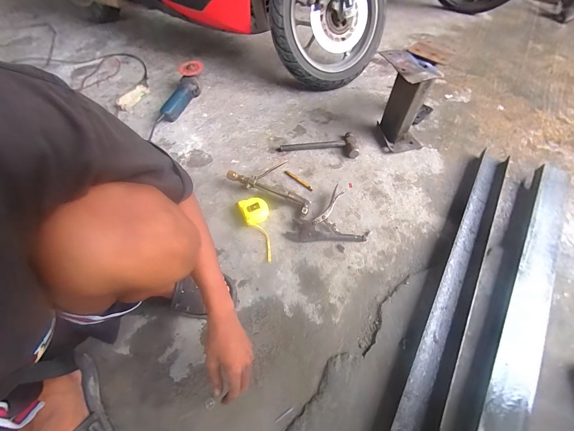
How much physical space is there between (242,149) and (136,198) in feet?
2.317

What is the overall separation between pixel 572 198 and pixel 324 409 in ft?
3.084

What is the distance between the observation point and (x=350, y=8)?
2.771ft

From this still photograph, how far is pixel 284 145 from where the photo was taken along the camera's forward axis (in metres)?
0.872

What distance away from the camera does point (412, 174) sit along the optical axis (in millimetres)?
815

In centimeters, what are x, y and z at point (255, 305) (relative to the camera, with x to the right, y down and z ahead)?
(-7.7, 21.5, 60.2)

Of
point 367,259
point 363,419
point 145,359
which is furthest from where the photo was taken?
point 367,259

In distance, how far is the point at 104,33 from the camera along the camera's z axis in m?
1.217

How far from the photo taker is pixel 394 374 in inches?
20.00

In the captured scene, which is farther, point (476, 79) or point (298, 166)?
point (476, 79)

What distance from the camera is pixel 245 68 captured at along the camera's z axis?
1.122 metres

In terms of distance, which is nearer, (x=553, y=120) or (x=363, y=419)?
(x=363, y=419)

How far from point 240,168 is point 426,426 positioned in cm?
77.7

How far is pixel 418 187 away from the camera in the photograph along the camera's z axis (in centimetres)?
79.1

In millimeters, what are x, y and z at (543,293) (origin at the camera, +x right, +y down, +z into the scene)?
(576, 175, 562)

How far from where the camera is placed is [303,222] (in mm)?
711

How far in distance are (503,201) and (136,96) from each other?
1329mm

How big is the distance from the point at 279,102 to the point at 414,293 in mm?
829

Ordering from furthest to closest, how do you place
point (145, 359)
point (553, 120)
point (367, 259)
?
point (553, 120) → point (367, 259) → point (145, 359)

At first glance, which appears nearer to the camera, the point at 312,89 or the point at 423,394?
the point at 423,394

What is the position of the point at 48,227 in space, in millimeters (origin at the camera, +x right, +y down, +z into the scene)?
(-157, 8, 165)

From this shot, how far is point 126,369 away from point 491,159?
3.826 ft

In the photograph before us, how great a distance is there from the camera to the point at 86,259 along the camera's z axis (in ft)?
0.567
